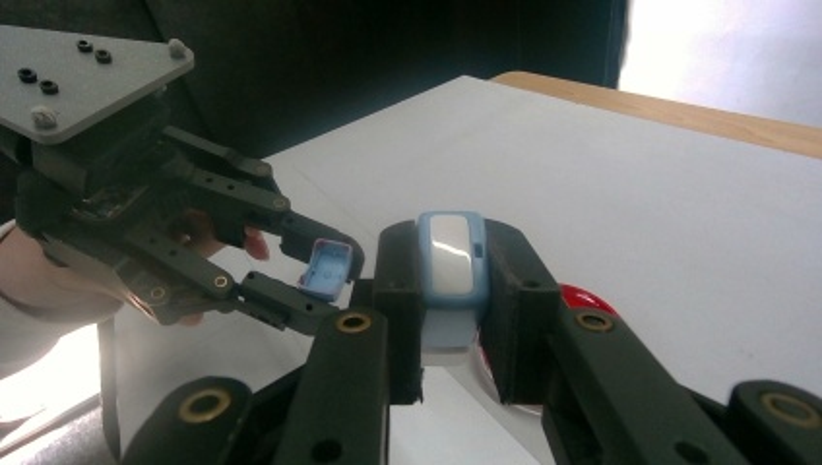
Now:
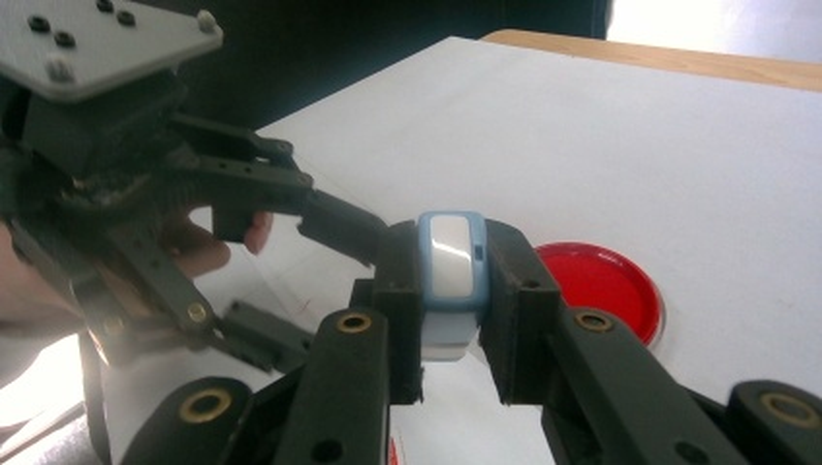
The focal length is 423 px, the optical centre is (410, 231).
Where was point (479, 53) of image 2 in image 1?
[488, 93]
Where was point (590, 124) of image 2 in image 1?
[586, 171]
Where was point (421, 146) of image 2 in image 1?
[427, 180]
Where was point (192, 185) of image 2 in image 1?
moved
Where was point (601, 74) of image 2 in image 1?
[601, 123]
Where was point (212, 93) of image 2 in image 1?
[235, 112]
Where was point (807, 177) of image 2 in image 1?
[780, 236]
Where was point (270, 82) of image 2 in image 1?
[291, 104]
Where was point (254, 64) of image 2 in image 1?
[277, 87]
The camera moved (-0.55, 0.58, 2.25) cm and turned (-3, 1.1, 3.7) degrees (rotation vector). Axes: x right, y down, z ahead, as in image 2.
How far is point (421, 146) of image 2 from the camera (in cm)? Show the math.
In image 1: (427, 180)
Lens distortion: small
With the camera's turn undone = (427, 180) rotated by (3, -1.1, -3.7) degrees = (415, 157)
Disparity in y = 157 - 146 = 11 px
Pixels from centre = 157 - 231 = -74 px
Depth = (focal length * move down - pixels from centre * move ahead) / disparity = (423 * 0.58 - (-74) * 2.25) / 11 = (245.34 - (-166.5)) / 11 = 411.84 / 11 = 37.4 cm
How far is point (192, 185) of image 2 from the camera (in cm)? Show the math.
In image 1: it moved, so can't triangulate
Depth: about 16.9 cm
